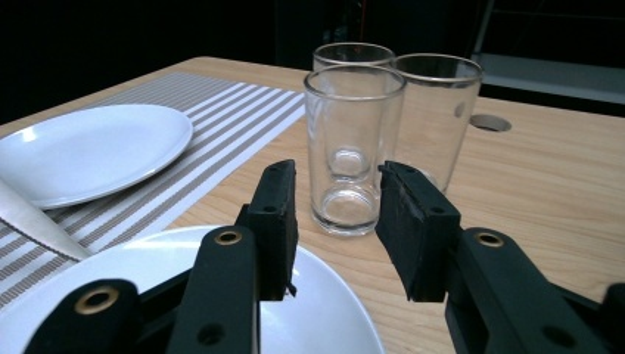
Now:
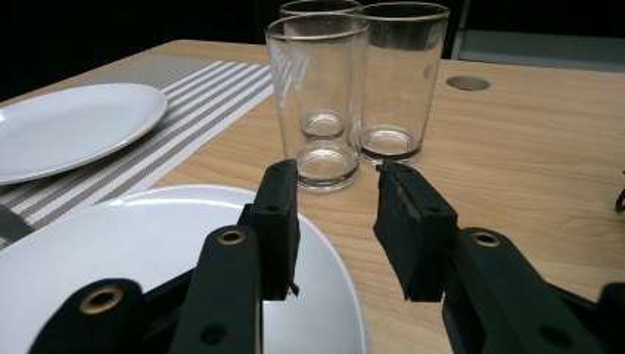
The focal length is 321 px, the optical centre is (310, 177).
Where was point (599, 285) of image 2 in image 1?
out of view
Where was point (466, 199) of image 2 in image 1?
hidden
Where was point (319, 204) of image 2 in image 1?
[343, 249]
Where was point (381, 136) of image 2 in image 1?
hidden
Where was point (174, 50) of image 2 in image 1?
[197, 68]
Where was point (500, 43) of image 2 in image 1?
[515, 68]
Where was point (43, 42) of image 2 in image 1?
[68, 48]
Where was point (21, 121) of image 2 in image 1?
[51, 139]
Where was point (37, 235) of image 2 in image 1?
[72, 272]
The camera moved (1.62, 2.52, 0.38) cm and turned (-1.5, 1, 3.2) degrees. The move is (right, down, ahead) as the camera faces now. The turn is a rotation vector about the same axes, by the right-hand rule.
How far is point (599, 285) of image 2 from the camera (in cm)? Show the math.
Same point in image 1: out of view, so can't triangulate
Depth ≈ 16.5 cm
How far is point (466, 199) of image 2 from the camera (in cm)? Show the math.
Same point in image 1: hidden, so can't triangulate
Depth ≈ 22.2 cm
